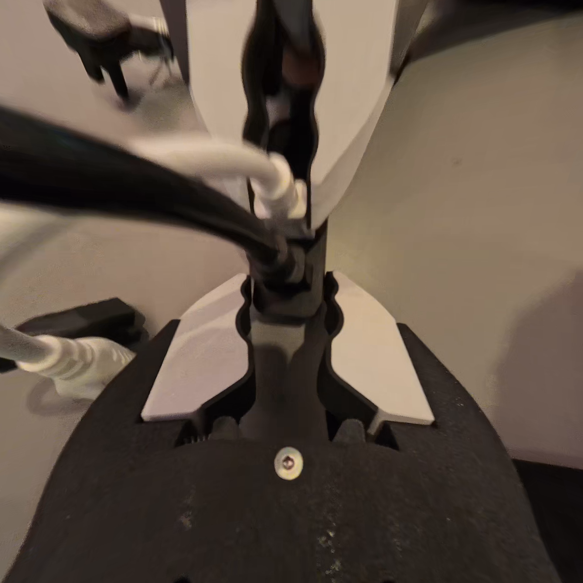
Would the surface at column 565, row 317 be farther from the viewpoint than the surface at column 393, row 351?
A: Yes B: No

A

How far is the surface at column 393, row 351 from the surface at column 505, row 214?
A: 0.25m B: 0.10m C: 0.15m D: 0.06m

C

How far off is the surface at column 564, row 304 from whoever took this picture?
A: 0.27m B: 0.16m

B

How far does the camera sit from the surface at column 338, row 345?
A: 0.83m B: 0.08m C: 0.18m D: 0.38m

B

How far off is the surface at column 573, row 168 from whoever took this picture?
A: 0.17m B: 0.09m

A

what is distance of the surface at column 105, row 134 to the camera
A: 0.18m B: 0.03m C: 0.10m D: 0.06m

A

